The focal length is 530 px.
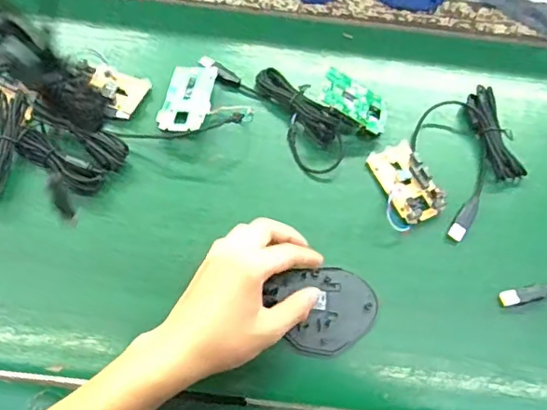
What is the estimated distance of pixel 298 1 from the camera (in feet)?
2.02

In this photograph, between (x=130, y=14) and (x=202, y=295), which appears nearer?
(x=202, y=295)

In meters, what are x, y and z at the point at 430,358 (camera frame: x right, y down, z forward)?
(0.132, 0.130, 0.446)

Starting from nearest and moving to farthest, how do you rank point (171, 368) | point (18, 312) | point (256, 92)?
point (171, 368), point (18, 312), point (256, 92)

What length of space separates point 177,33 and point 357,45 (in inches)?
7.77

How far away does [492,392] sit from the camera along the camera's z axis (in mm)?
439

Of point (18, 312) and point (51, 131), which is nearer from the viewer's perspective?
point (18, 312)

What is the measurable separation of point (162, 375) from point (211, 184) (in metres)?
0.20

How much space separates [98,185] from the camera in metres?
0.48

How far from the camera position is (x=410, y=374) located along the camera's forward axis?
437mm

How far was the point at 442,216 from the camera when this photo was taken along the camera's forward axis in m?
0.50

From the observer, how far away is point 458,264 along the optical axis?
19.19 inches

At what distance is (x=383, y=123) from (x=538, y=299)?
21.6 centimetres

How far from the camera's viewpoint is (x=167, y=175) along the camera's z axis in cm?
50.2

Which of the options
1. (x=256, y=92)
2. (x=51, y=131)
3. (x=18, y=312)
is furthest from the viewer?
(x=256, y=92)

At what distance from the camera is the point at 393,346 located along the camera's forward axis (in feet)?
1.47

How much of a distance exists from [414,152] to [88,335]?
1.125 feet

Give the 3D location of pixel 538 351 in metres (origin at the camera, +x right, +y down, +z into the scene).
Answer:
(0.229, 0.128, 0.462)

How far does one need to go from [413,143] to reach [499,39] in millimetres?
186

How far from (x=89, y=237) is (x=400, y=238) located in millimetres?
280

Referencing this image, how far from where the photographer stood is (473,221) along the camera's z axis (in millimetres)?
502

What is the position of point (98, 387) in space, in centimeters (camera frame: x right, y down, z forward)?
(-12.1, 12.6, 35.8)

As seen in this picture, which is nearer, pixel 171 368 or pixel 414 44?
pixel 171 368
